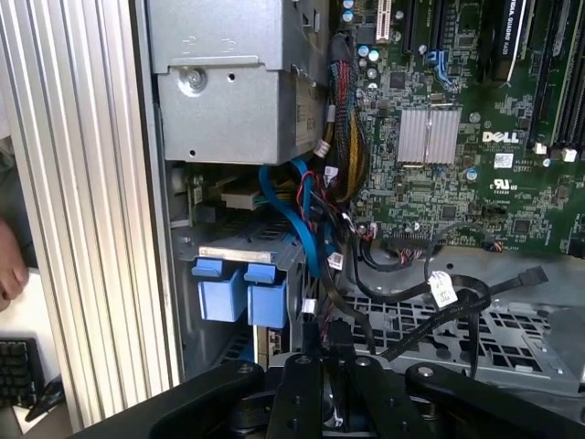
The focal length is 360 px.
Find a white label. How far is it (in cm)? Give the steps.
Pixel: (440, 281)
Endpoints: (436, 271), (447, 304)
Size in pixels = √((447 - 436)² + (304 - 271)²) = 35 px
Actual size ≈ 2.0 cm
Distance = focal length · actual size / size in pixels = 360 · 2.0 / 35 = 20.6 cm
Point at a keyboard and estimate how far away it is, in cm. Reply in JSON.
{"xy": [21, 369], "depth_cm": 64.2}
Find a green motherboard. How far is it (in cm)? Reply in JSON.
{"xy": [498, 165], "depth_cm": 28.5}
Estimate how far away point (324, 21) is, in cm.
26.1
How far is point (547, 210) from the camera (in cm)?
28.8
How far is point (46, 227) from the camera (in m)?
0.43
